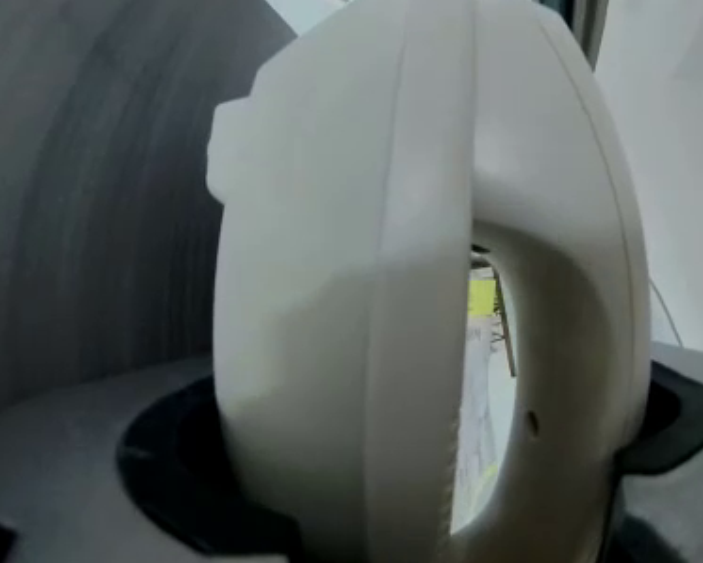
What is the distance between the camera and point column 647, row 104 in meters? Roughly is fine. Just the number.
1.9
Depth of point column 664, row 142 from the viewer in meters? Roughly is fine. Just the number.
1.8
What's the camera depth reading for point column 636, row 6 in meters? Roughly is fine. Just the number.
1.3
